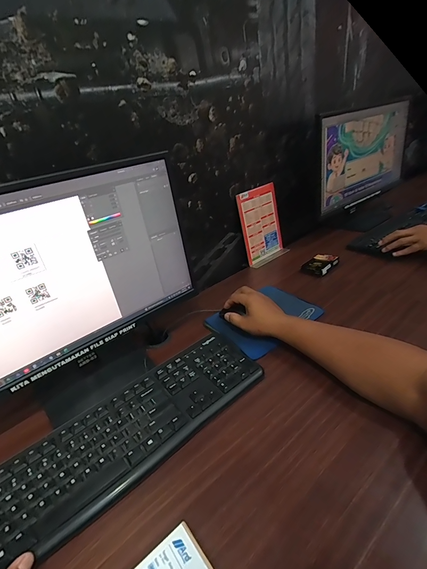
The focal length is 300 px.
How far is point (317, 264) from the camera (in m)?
0.795
